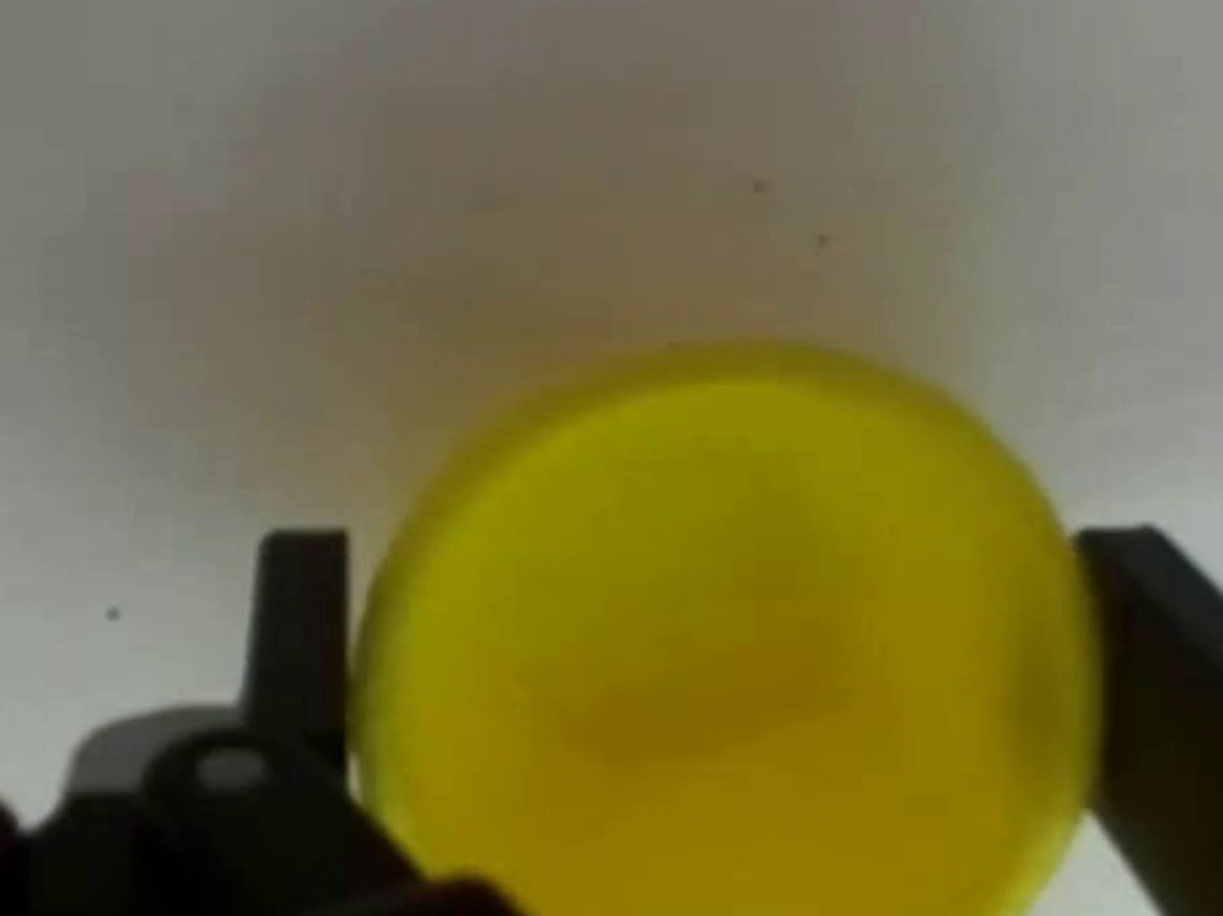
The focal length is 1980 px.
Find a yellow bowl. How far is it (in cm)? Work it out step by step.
Pixel: (723, 642)
Opposite edges: (458, 460), (1036, 894)
Size in pixels = √((1036 − 458)² + (894 − 460)²) = 723 px
True size ≈ 5.7 cm
Depth = focal length × true size ÷ size in pixels = 1980 × 5.7 ÷ 723 = 15.6 cm
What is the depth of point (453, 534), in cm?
15.8
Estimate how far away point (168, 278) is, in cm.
17.9
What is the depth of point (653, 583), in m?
0.16
